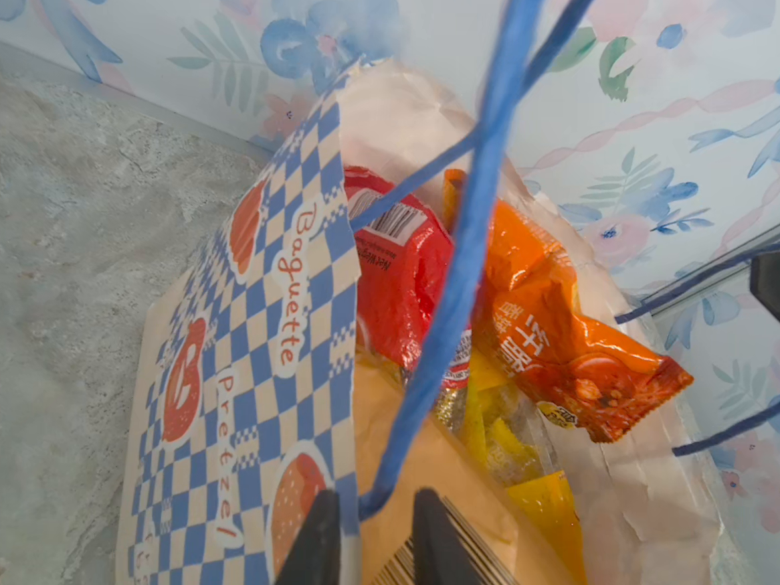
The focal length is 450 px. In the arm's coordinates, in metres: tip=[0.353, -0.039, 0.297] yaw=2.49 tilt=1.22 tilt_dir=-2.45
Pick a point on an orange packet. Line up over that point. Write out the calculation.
Orange packet: at (568, 342)
Going straight down, the gripper lands at: (366, 511)
Offset right in the picture ≈ 0.124 m
Offset up in the picture ≈ 0.085 m
Picture right, in the arm's axes = (cos(yaw), sin(yaw)) = (cos(2.49), sin(2.49)) = (-0.795, 0.606)
Picture up, in the arm's axes = (-sin(yaw), cos(yaw)) = (-0.606, -0.795)
Move = offset right × picture right + offset up × picture up = 0.124 × (-0.795, 0.606) + 0.085 × (-0.606, -0.795) = (-0.150, 0.008) m
Goal = tip + move = (0.353, -0.039) + (-0.150, 0.008) = (0.203, -0.031) m
Distance to move = √((-0.150)² + 0.008²) = 0.150 m
Lined up already (within 0.02 m)? 0.150 ≥ 0.02, so no
